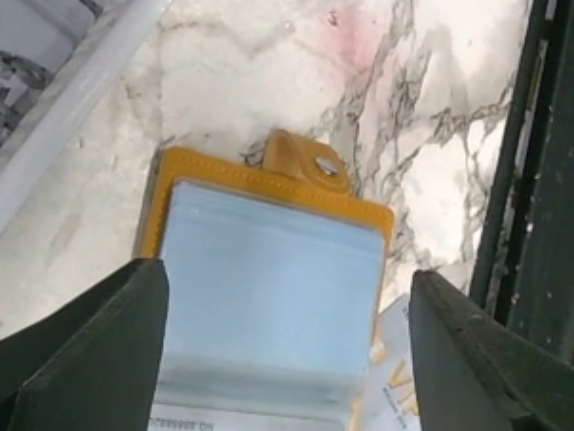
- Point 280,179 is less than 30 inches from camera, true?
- Yes.
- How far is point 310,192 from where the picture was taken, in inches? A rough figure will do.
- Roughly 11 inches.
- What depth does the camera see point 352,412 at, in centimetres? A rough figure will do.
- Depth: 30 centimetres.
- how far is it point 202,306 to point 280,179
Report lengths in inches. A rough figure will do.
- About 2 inches apart.
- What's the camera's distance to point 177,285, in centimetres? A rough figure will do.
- Roughly 26 centimetres from the viewpoint.
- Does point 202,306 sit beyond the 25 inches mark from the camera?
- No.
